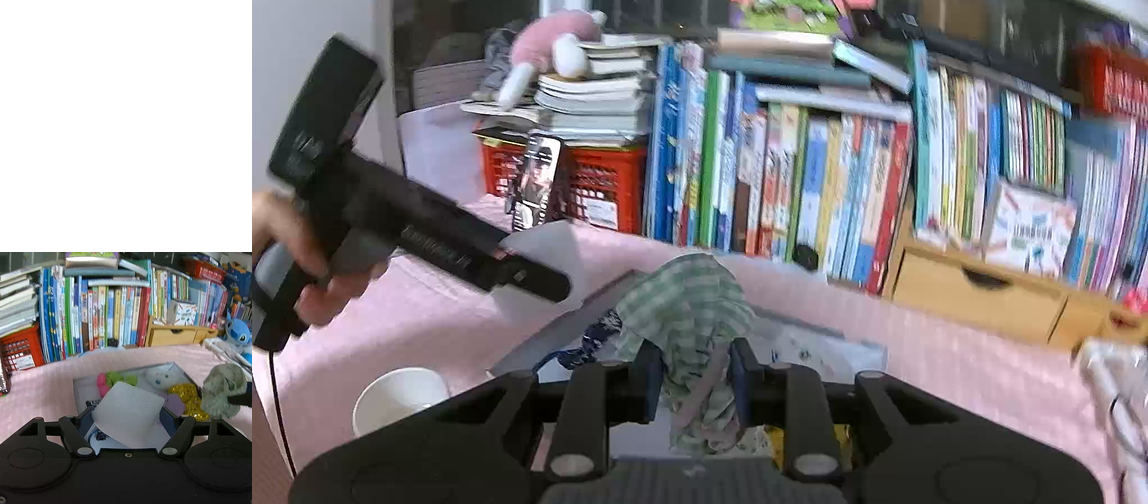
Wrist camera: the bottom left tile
The distance between the camera and the blue plush seen at (x=243, y=337) comes out to 19 inches.
The white plush seen at (x=160, y=377) appears at a camera distance of 14 inches.
Seen from the camera, the pink-and-green toy seen at (x=109, y=380) lies at a depth of 13 inches.
